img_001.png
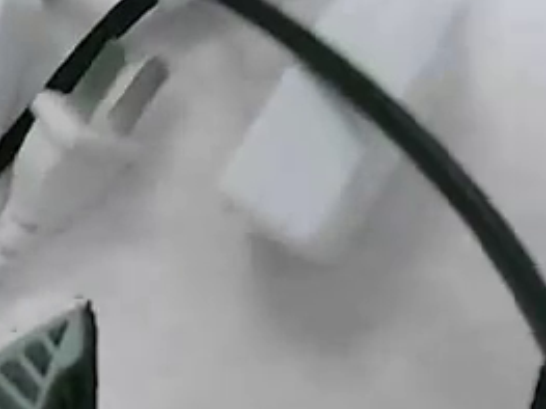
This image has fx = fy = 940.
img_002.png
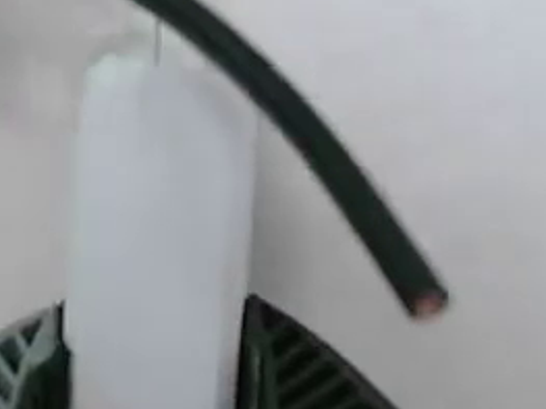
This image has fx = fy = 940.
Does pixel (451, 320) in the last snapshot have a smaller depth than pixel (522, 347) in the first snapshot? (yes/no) Yes
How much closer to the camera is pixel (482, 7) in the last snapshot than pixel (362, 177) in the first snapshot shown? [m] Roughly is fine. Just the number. 0.02
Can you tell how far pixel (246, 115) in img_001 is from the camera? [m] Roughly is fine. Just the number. 0.16
